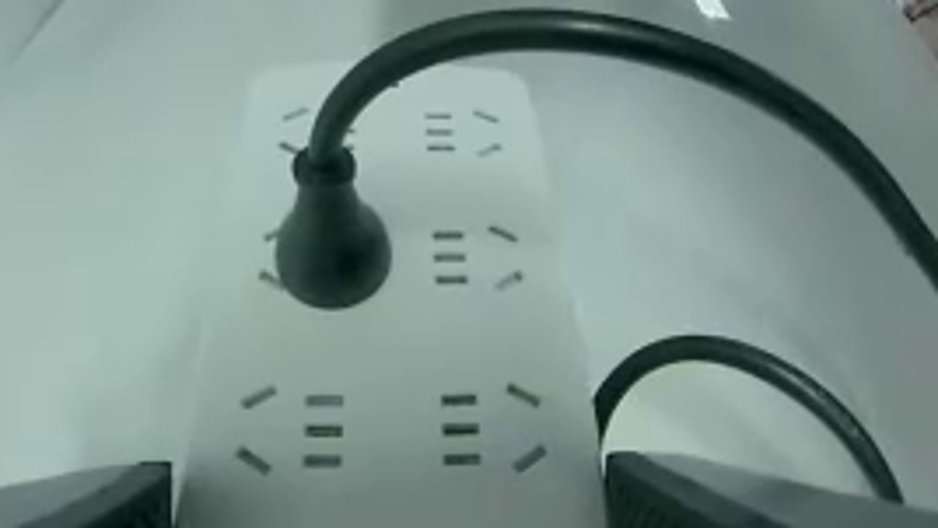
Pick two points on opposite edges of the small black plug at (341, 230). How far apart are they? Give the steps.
Real size ≈ 1.9 cm
Endpoints: (281, 230), (383, 230)
Size in the image = 383 − 281 = 102 px
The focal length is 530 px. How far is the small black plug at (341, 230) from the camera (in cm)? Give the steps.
Depth = focal length × real size / size in the image = 530 × 1.9 / 102 = 9.9 cm
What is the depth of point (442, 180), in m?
0.114
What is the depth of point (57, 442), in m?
0.125
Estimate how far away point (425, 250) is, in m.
0.107
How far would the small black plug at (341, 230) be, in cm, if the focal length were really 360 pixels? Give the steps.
Depth = focal length × real size / size in the image = 360 × 1.9 / 102 = 6.7 cm
